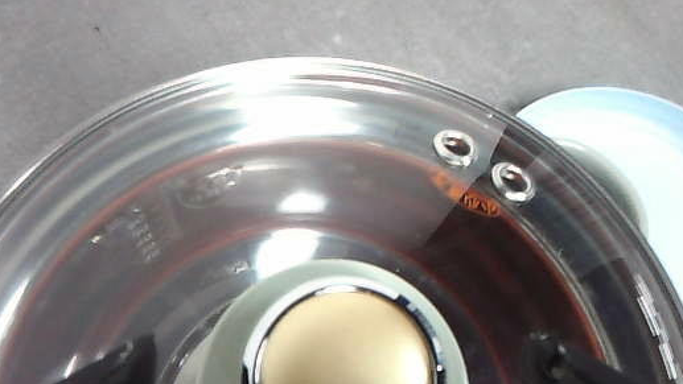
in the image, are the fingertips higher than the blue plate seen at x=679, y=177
no
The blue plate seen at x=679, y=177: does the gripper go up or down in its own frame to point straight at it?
down
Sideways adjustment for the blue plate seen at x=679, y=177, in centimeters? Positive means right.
+21.8
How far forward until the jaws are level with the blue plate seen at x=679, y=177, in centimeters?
26.2
